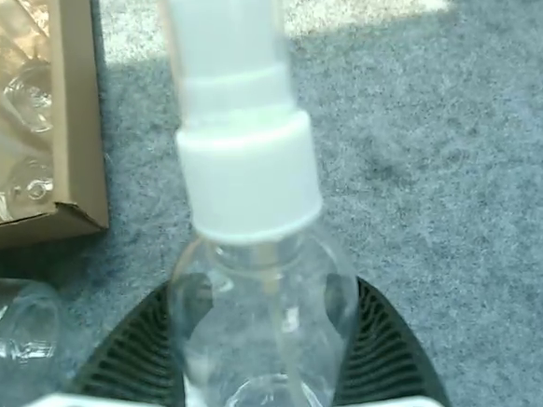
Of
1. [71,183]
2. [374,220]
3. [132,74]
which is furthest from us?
[132,74]

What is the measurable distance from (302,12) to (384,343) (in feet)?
0.608

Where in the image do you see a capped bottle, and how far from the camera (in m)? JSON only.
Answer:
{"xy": [259, 366], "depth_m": 0.095}

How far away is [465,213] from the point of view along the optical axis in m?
0.189

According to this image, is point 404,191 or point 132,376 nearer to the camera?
point 132,376

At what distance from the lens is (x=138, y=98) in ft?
0.684

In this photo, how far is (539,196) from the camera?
191 mm

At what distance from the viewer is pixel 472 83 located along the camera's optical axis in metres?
0.208

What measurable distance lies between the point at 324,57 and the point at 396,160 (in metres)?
0.066

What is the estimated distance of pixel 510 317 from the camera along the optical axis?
0.176 m

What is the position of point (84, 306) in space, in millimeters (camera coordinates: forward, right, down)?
(181, -79, 44)

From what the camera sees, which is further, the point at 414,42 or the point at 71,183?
the point at 414,42

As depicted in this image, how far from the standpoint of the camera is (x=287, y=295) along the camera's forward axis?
0.301ft

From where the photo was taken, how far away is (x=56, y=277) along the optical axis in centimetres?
18.4

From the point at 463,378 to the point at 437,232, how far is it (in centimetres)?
6.1

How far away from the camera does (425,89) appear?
0.680 ft

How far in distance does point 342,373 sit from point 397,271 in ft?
0.336

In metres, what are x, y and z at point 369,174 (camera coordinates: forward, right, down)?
(0.195, 0.046, -0.014)
